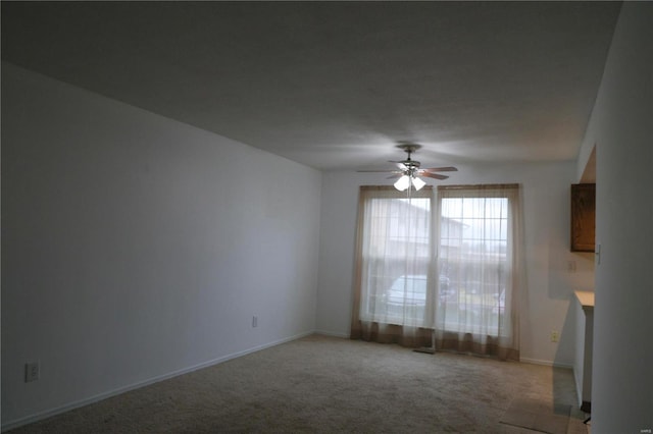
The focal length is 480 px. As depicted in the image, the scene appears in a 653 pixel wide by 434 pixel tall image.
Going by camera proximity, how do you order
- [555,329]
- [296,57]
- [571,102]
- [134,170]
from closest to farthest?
1. [296,57]
2. [571,102]
3. [134,170]
4. [555,329]

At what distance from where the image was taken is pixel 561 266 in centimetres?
573

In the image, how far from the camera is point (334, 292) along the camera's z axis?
7031 millimetres

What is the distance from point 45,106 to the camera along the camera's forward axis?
3459 millimetres

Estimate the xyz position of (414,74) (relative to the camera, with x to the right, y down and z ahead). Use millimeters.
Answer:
(569, -917, 3086)

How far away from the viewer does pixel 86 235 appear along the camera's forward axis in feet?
12.3

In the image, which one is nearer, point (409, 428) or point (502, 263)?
point (409, 428)

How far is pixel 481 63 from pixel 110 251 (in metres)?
3.16

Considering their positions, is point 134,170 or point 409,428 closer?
point 409,428

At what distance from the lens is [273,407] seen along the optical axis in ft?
12.7

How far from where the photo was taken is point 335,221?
7105 millimetres

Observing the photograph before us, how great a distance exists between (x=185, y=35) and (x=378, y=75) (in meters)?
1.22

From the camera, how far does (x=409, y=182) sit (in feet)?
17.0

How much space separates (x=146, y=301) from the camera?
4305 mm

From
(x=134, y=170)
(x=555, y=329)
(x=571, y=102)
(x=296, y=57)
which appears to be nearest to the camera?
(x=296, y=57)

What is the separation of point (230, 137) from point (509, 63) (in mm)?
3156

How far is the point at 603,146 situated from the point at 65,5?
3040mm

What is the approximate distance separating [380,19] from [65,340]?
3190 millimetres

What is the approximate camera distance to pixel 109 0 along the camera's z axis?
2281 millimetres

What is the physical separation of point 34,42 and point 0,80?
58 cm

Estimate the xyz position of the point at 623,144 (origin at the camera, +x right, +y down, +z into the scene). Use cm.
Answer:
(130, -32, 210)

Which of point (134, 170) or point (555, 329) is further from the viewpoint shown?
point (555, 329)

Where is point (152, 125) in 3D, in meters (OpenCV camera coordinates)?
(-1.58, -0.83, 4.34)
